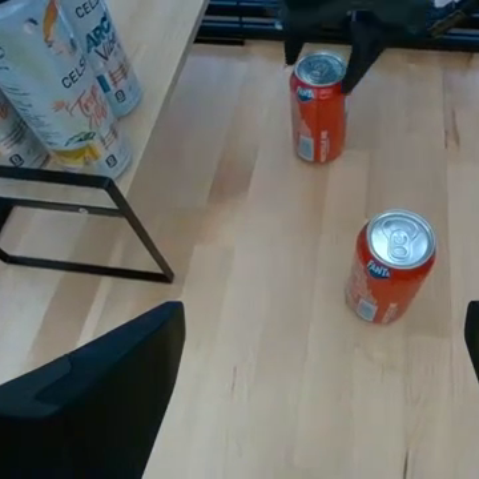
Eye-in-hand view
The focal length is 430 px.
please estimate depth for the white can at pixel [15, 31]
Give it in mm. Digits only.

230

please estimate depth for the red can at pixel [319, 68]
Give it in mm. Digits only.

448

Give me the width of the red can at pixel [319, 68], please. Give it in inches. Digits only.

2.3

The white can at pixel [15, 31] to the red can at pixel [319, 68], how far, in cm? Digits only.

29.4

